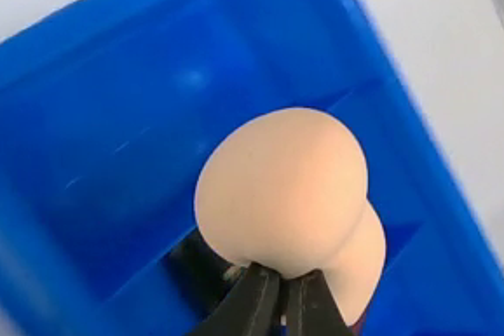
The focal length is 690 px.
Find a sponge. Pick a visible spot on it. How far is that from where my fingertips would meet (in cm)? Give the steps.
Where the fingertips would meet: pixel (282, 279), depth ≈ 14.9 cm
Sponge: pixel (281, 192), depth ≈ 13.0 cm
Forward = object depth - fingertip depth = 13.0 - 14.9 = -1.9 cm
Right of the fingertips ≈ 0.1 cm
Down from the fingertips ≈ -1.9 cm
Distance = sqrt(forward^2 + right^2 + down^2) = sqrt((-1.9)^2 + 0.1^2 + (-1.9)^2) = 2.7 cm
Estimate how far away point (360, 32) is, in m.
0.324
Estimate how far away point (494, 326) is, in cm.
38.7
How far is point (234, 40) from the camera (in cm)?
37.1
